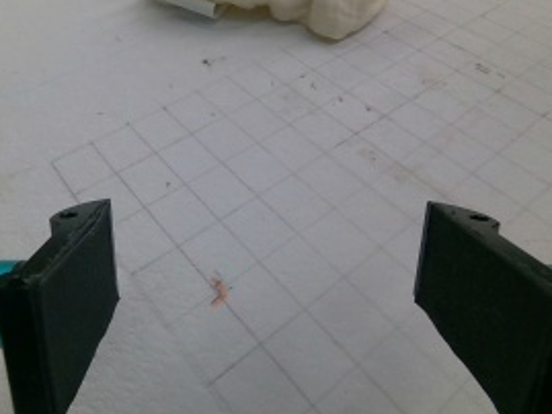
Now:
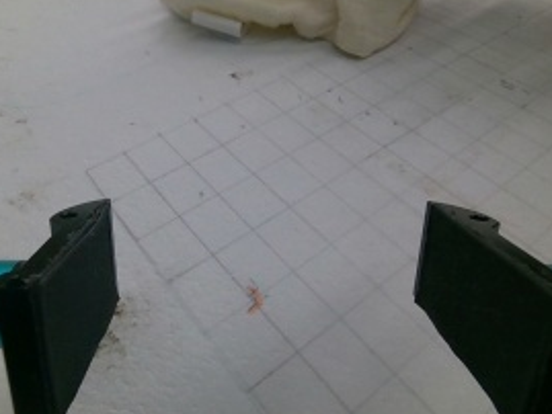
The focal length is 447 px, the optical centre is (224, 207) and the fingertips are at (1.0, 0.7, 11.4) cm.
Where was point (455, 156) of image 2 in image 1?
[427, 142]
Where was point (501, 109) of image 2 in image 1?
[475, 93]
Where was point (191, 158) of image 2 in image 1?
[159, 148]
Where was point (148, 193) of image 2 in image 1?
[114, 184]
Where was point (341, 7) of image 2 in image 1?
out of view
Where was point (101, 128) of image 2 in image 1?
[68, 117]
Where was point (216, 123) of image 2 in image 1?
[186, 112]
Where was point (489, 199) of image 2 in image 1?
[459, 186]
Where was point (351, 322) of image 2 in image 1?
[316, 313]
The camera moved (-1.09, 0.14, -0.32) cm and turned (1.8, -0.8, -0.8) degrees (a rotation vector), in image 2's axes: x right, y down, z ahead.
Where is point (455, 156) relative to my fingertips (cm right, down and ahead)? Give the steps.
Match in image 1: (427, 142)
Lens distortion: small
With the camera's turn undone = (427, 142) rotated by (-1.8, 0.8, 0.8) degrees = (435, 159)
Shift in x = 435 - 455 = -20 px
Pixels from centre = 435 - 224 = 211 px
Depth = (focal length * move right - pixels from centre * move ahead) / shift = (447 * (-1.09) - 211 * (-0.32)) / (-20) = (-487.23 - (-67.52)) / (-20) = -419.71 / (-20) = 21.0 cm
Right of the camera = (x - centre x) * depth / focal length = (455 - 224) * 21.0 / 447 = 10.9 cm
Down from the camera = (y - centre y) * depth / focal length = (156 - 207) * 21.0 / 447 = -2.4 cm
From the fingertips = (right, down, depth) - fingertips = (10.9, -2.4, 21.0) - (1.0, 0.7, 11.4) = (9.9, -3.1, 9.6) cm
Would the fingertips close on that exact spot? no
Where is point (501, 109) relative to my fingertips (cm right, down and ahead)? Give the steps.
Match in image 1: (475, 93)
Lens distortion: small
With the camera's turn undone = (475, 93) rotated by (-1.8, 0.8, 0.8) degrees = (483, 111)
Shift in x = 483 - 501 = -18 px
Pixels from centre = 483 - 224 = 259 px
Depth = (focal length * move right - pixels from centre * move ahead) / shift = (447 * (-1.09) - 259 * (-0.32)) / (-18) = (-487.23 - (-82.88)) / (-18) = -404.35 / (-18) = 22.5 cm
Right of the camera: about 14.2 cm
Down from the camera: about -4.9 cm
From the fingertips = (right, down, depth) - fingertips = (14.2, -4.9, 22.5) - (1.0, 0.7, 11.4) = (13.2, -5.6, 11.1) cm
Would the fingertips close on that exact spot? no
